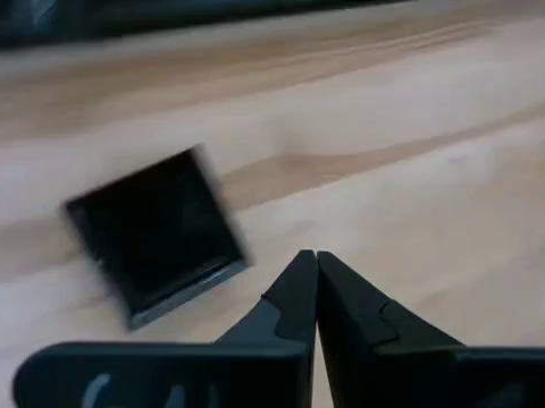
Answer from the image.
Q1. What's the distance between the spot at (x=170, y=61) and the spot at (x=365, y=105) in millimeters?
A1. around 115 mm

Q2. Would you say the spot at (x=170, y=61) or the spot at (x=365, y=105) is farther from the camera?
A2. the spot at (x=365, y=105)

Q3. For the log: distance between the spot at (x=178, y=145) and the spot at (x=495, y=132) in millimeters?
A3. around 221 mm

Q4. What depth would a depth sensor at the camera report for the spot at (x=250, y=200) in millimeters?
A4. around 199 mm

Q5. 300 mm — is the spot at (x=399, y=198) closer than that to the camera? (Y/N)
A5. Y

